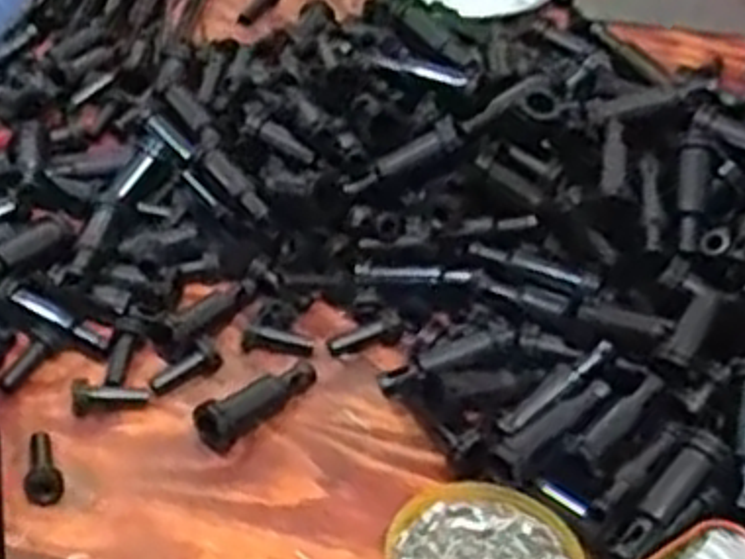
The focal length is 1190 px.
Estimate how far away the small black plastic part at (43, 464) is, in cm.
55.7
